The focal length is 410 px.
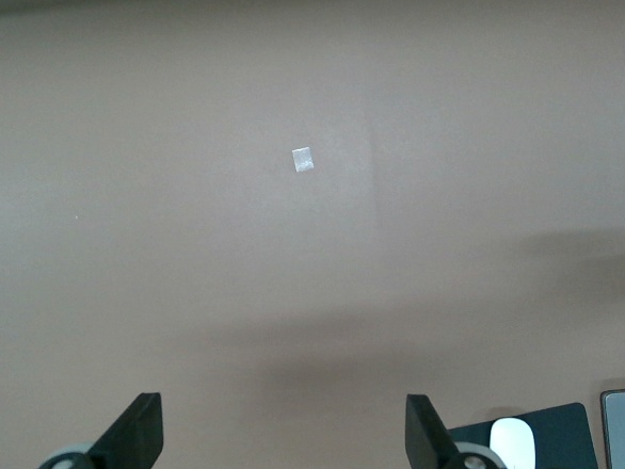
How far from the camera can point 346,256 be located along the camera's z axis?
0.561 m

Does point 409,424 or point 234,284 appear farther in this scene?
point 234,284

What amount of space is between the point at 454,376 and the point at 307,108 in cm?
41.6

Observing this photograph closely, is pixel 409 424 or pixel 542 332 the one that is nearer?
pixel 409 424

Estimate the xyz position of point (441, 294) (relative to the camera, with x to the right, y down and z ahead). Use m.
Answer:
(0.174, 0.082, 0.557)

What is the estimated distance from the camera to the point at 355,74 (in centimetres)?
55.6

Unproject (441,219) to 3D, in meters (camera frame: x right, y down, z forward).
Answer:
(0.172, -0.020, 0.555)

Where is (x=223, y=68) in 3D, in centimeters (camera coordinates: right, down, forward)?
(-12.0, -22.4, 56.3)

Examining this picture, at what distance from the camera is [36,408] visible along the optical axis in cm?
58.1

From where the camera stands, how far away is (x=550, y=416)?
0.549 m

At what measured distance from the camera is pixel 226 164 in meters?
0.565

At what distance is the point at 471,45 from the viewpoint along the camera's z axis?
54.9 cm

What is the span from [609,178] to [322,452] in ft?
1.760

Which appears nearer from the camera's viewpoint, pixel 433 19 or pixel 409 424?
pixel 409 424

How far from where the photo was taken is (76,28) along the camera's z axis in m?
0.569

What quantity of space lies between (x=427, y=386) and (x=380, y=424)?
8.4cm

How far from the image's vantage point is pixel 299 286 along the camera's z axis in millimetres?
564

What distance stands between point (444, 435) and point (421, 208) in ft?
1.513

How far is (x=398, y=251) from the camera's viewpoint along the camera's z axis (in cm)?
55.8

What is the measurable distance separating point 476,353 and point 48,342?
23.62 inches

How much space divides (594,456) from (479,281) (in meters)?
0.284
